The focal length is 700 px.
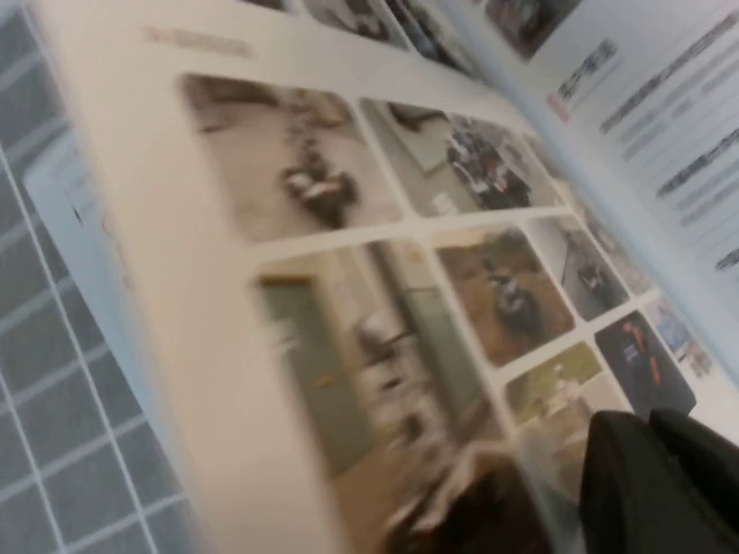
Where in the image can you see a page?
(381,290)

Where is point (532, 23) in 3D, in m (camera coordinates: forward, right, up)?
(0.267, 0.063, 0.100)

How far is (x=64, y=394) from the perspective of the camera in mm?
348

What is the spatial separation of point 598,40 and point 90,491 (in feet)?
0.976

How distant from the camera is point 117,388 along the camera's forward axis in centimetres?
33.7

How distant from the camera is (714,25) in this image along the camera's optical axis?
0.230m

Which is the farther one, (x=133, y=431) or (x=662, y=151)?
(x=133, y=431)

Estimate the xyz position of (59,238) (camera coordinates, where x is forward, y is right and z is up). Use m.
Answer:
(0.358, -0.156, 0.025)

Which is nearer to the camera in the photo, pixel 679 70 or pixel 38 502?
pixel 679 70

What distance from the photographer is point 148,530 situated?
325 mm

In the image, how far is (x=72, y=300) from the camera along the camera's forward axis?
352mm

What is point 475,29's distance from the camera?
28.4cm

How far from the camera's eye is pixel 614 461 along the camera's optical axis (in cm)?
9.6

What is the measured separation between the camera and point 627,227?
0.255m

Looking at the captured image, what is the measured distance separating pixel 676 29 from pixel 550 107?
50 mm

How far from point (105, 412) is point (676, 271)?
0.854ft

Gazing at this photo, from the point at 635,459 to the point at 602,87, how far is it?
0.193 metres

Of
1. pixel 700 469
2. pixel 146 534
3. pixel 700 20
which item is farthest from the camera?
pixel 146 534
